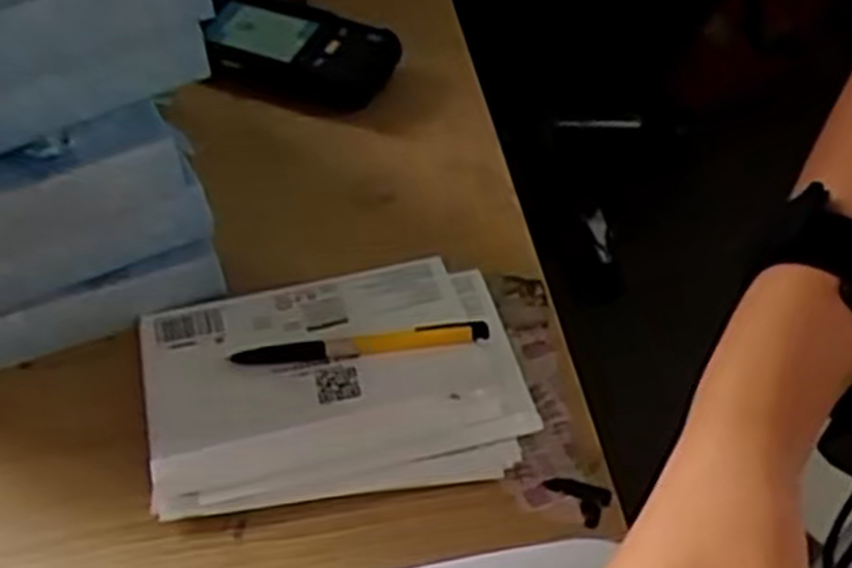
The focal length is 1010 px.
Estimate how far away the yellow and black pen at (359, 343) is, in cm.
56.0
